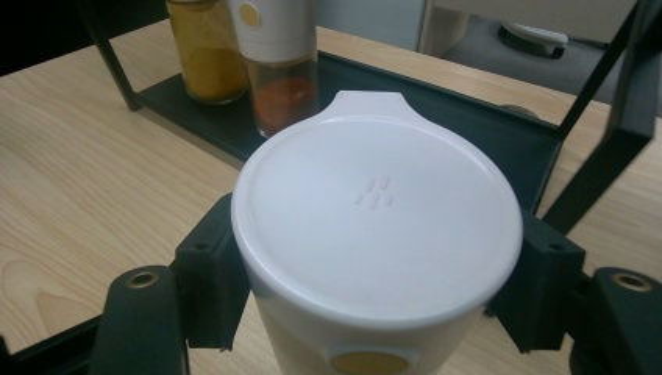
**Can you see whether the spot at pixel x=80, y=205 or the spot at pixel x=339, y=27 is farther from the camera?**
The spot at pixel x=339, y=27.

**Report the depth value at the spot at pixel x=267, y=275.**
57 millimeters.

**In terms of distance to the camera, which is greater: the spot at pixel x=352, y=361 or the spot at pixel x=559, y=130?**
The spot at pixel x=559, y=130.

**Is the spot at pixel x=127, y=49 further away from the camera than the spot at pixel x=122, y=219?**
Yep.

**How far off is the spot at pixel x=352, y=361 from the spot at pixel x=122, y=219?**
279 millimeters.

